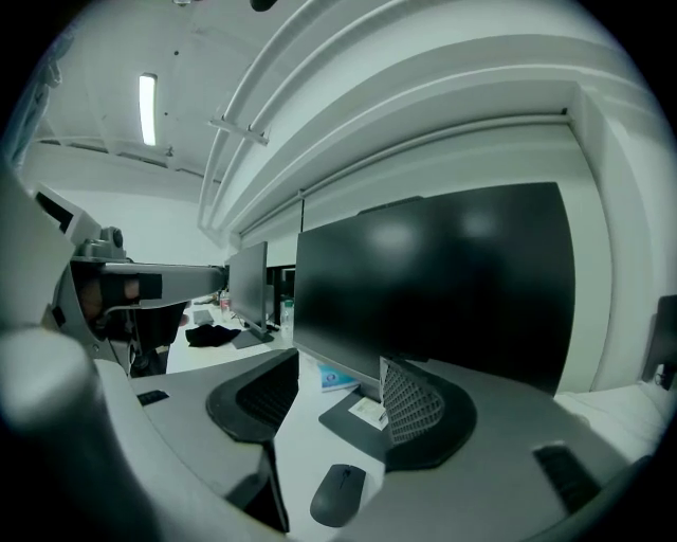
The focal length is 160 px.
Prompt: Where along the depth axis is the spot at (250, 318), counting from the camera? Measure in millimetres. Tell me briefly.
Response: The range from the camera to the spot at (250, 318) is 570 millimetres.

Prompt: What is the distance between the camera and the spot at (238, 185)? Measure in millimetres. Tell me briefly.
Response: Relative to the camera, the spot at (238, 185) sits at a depth of 1606 millimetres.

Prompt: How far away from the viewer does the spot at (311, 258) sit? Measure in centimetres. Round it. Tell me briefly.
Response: Measured from the camera, the spot at (311, 258) is 38 centimetres away.

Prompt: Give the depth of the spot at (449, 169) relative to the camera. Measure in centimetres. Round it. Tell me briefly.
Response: Relative to the camera, the spot at (449, 169) sits at a depth of 56 centimetres.

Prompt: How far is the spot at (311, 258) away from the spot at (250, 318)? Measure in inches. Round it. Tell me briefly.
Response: The distance separating the spot at (311, 258) and the spot at (250, 318) is roughly 16 inches.

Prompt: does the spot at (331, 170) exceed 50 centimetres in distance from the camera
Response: yes

